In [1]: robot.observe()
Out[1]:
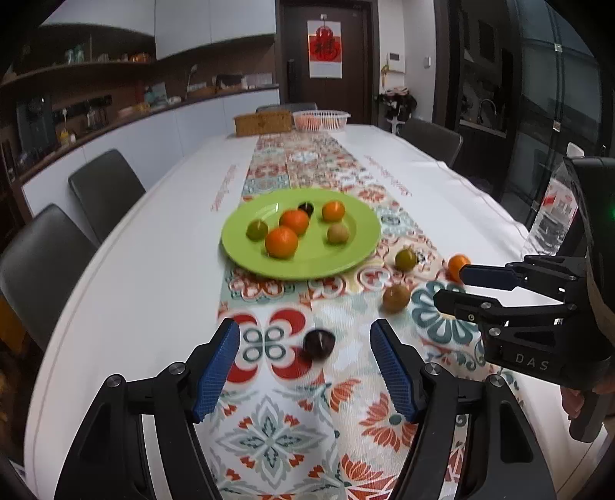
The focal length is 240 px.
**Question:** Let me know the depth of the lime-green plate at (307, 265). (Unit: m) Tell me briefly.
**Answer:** The lime-green plate at (307, 265) sits about 0.268m away.

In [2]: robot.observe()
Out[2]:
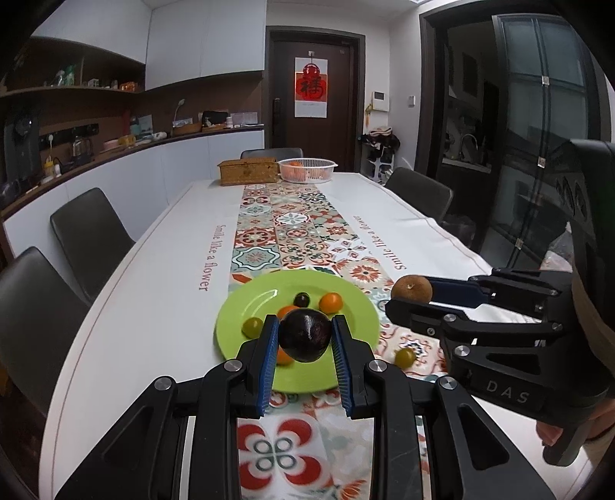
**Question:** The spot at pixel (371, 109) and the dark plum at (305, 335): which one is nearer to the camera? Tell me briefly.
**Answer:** Looks like the dark plum at (305, 335).

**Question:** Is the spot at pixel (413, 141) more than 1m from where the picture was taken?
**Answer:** Yes.

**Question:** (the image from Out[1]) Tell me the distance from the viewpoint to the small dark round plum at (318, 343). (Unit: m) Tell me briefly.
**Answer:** It's roughly 0.186m from the lens.

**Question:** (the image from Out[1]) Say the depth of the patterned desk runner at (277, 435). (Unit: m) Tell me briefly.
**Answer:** It's about 0.146m away.

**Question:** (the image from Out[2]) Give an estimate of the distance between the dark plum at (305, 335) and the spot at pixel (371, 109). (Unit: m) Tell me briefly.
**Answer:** About 2.497m.

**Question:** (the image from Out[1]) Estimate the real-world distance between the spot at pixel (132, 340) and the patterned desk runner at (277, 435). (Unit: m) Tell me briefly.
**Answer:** I get 0.190m.

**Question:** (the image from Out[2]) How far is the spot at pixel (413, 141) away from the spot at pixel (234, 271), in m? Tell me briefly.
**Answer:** roughly 1.976m

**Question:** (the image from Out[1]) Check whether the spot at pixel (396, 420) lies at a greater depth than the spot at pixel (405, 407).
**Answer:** Yes.

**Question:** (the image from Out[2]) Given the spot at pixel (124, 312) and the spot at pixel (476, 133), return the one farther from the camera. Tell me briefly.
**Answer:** the spot at pixel (476, 133)

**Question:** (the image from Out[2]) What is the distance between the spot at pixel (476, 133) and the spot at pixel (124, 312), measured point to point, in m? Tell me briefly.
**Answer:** Around 3.514m.

